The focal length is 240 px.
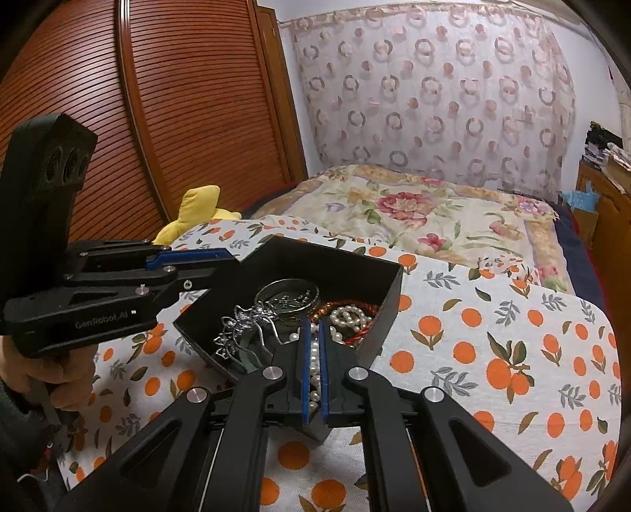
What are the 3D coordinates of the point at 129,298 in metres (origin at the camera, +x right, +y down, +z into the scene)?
(-0.077, 0.014, 0.079)

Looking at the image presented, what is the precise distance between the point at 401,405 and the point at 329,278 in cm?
15.5

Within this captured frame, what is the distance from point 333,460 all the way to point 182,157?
975mm

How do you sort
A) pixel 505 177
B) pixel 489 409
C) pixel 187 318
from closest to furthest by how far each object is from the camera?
pixel 489 409 → pixel 187 318 → pixel 505 177

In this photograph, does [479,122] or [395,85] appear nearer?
[479,122]

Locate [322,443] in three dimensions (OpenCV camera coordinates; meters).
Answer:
(0.005, 0.118, 0.129)

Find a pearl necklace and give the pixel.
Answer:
[347,315]

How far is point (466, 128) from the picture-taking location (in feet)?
4.36

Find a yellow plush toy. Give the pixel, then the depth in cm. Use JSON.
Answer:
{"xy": [197, 213], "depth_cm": 57.6}

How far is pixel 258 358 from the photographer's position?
0.18m

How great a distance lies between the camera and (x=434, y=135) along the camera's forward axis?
1.51 metres

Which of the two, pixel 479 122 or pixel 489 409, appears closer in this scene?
pixel 489 409

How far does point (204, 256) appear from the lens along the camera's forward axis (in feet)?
0.49

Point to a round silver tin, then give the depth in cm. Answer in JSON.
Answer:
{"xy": [288, 295], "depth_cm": 24.1}

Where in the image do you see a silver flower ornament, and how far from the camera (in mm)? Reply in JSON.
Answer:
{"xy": [245, 327], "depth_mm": 193}

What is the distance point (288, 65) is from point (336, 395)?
2.38 m

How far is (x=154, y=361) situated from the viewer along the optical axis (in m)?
0.20

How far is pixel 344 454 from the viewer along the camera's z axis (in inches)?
4.74

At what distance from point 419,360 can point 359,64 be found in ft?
6.93

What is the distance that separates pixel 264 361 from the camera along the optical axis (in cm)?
18.0

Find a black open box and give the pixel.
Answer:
(389,292)

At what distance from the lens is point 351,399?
71mm

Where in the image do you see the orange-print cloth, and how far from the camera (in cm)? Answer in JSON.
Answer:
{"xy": [513, 355], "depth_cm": 14.0}
